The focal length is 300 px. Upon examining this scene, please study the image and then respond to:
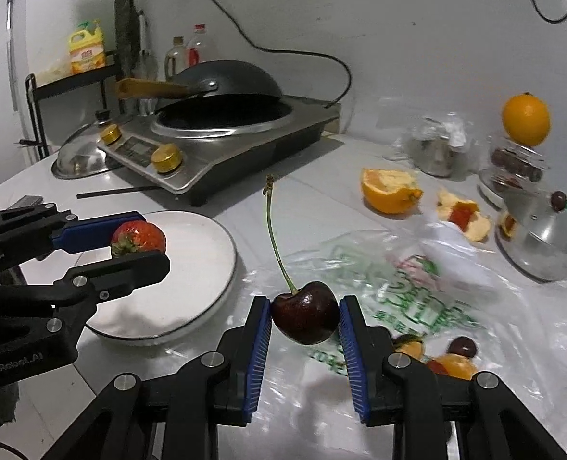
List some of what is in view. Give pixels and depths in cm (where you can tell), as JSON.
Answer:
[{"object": "orange slice", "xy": [455, 366], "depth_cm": 18.6}, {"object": "clear plastic bag", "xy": [524, 335]}, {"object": "wok", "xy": [222, 80], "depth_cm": 50.9}, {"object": "whole orange", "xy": [525, 119], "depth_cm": 32.8}, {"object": "dark cherry", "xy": [305, 311], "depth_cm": 11.1}, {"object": "cut orange", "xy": [387, 196], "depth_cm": 36.8}]

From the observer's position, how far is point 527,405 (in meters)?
0.148

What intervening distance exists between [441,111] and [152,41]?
1.007 metres

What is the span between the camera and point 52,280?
282 millimetres

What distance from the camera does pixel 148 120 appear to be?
51.3 centimetres

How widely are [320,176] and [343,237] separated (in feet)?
0.793

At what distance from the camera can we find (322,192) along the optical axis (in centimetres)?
45.4

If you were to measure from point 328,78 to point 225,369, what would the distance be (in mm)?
701

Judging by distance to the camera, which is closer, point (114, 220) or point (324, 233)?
point (114, 220)

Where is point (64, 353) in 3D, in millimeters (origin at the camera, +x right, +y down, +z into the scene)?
(-82, 45, 80)

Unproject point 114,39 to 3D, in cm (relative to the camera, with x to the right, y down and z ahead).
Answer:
(-68.3, -74.2, 84.5)

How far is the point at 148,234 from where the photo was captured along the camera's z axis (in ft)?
0.470

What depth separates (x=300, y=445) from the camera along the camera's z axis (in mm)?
169

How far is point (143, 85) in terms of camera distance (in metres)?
0.317

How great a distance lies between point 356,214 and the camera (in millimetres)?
404

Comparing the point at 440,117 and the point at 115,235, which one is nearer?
the point at 115,235

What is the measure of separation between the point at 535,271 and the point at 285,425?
0.354 m
